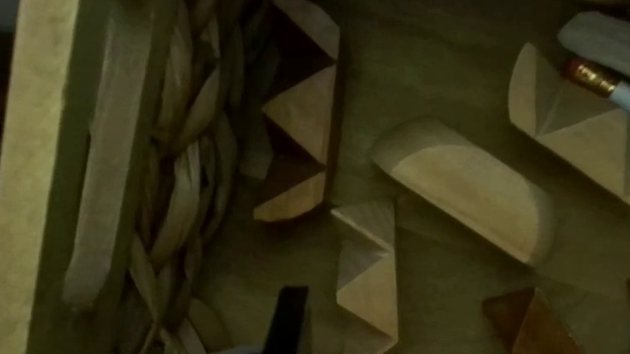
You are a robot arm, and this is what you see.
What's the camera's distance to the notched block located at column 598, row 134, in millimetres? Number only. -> 190
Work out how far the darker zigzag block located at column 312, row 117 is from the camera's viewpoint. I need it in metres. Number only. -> 0.197
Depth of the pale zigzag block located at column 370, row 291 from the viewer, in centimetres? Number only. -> 20.9
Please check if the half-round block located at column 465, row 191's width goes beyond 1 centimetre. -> yes
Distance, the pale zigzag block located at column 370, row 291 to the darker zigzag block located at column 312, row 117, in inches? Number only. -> 2.4
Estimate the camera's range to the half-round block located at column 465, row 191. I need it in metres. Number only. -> 0.198
